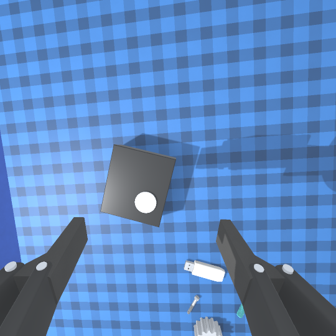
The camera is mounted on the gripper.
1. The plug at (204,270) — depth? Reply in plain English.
Depth: 248 millimeters.
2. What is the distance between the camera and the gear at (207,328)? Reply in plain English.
Close to 248 millimeters.
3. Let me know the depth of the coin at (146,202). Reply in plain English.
I'd estimate 207 millimeters.
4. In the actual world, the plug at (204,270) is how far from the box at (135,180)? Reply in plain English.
Approximately 159 millimeters.
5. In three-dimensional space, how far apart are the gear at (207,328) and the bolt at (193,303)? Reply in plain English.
Roughly 32 millimeters in a straight line.
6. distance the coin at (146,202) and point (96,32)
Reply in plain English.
My estimate is 226 millimeters.
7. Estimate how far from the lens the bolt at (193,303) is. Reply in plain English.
It's about 257 millimeters away.
